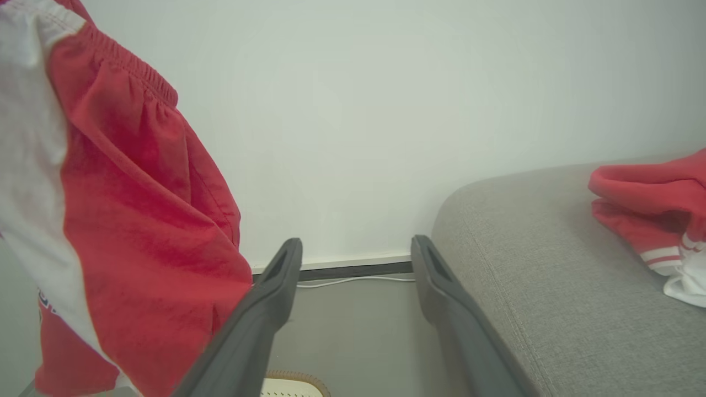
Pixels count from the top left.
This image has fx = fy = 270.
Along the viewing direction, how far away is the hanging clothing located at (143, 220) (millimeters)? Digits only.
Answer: 161
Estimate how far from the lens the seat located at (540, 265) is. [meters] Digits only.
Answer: 0.284
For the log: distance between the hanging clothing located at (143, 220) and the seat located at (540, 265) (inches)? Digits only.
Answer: 13.8
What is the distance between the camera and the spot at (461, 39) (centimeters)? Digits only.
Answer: 49.6
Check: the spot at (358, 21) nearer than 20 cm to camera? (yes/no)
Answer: no
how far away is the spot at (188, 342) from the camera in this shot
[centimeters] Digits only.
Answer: 16.9
